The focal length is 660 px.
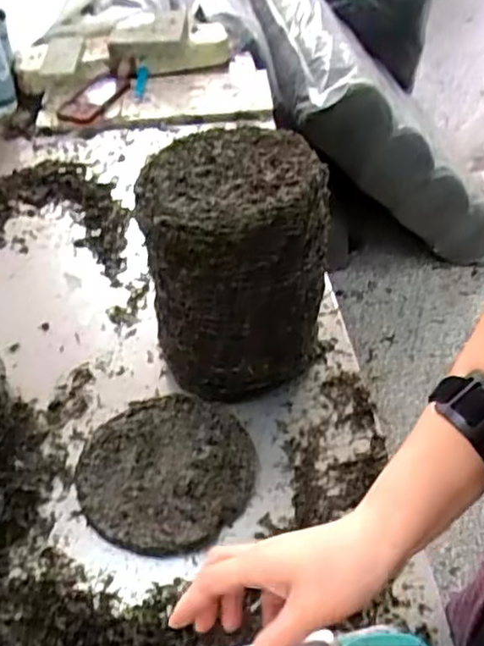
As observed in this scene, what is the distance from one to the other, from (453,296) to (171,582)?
1.558m

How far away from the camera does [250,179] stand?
70.2 centimetres

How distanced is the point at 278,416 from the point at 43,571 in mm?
318

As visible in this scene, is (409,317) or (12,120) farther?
(409,317)

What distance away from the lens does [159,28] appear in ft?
4.541

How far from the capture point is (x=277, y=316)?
744 mm

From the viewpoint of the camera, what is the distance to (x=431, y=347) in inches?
72.72

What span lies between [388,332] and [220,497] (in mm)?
1282

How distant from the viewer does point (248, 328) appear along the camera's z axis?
0.744 metres

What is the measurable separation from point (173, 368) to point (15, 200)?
487 mm

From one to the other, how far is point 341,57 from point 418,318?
29.63 inches

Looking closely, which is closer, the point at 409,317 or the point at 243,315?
the point at 243,315

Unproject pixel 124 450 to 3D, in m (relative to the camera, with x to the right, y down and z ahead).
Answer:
(-0.136, 0.148, 0.763)

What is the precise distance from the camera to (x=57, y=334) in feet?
3.036

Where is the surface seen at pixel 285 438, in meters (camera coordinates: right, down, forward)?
(0.052, 0.137, 0.787)

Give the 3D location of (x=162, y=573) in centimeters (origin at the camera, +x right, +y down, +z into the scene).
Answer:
(-8.2, 26.0, 68.0)

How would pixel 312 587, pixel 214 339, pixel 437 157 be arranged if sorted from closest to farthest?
pixel 312 587, pixel 214 339, pixel 437 157

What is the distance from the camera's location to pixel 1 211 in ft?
3.624

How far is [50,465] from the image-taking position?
774 mm

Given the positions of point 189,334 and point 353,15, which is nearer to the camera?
point 189,334

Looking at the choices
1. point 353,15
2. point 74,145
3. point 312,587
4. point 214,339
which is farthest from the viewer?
point 353,15

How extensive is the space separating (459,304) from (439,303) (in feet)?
0.188

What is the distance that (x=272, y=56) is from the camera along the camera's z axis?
1642mm
